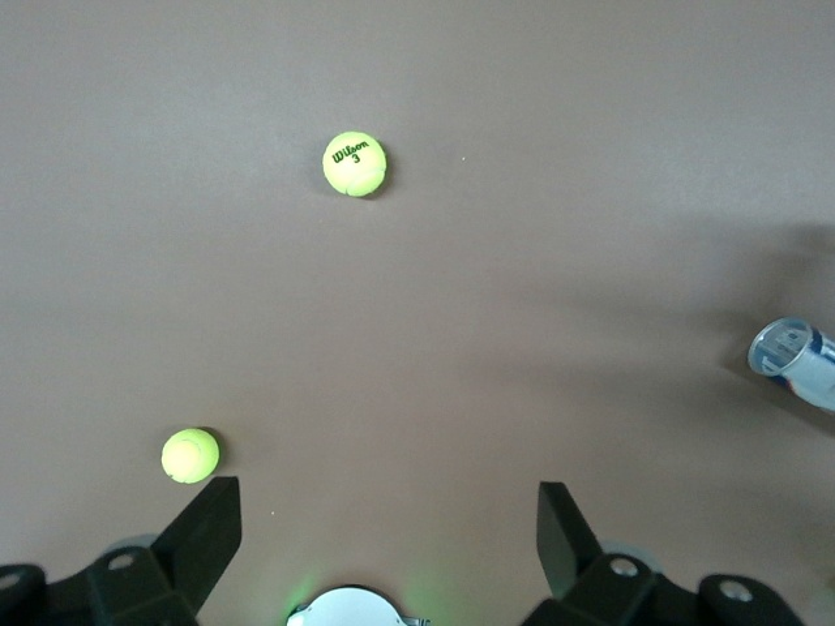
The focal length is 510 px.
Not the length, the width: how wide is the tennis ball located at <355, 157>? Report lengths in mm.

68 millimetres

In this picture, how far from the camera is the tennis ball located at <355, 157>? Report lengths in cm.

53.4 centimetres

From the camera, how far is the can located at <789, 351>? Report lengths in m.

0.574 metres

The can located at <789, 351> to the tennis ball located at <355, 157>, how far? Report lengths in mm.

535 millimetres

